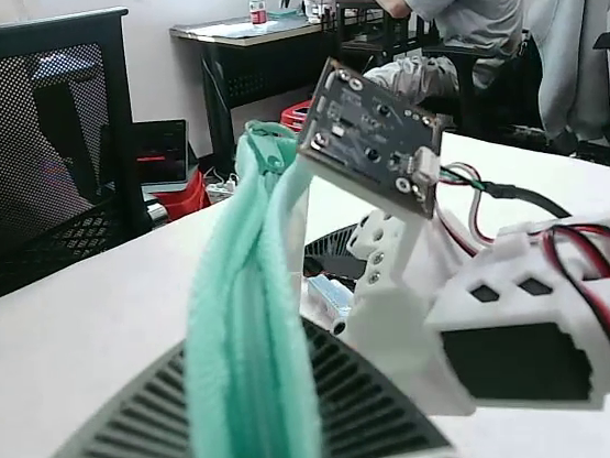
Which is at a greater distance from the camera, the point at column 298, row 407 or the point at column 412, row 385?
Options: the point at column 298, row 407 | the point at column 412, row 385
the point at column 412, row 385
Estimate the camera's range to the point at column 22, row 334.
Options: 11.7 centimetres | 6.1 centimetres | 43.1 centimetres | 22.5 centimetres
43.1 centimetres
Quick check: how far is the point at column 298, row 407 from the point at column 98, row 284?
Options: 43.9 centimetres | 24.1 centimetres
43.9 centimetres
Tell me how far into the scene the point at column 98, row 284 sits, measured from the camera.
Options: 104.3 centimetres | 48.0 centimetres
48.0 centimetres
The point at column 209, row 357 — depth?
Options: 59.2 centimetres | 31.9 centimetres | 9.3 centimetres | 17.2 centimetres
9.3 centimetres
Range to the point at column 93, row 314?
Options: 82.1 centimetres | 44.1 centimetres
44.1 centimetres
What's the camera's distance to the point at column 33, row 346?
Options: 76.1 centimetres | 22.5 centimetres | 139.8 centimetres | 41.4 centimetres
41.4 centimetres
